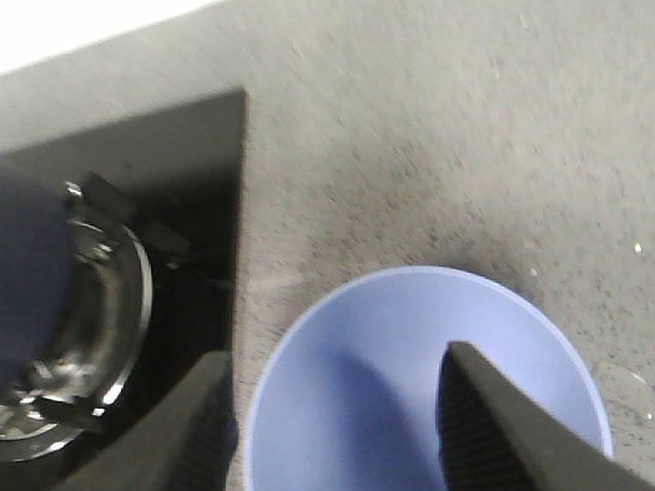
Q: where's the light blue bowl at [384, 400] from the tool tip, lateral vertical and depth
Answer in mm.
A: 25 mm right, 124 mm down, 164 mm forward
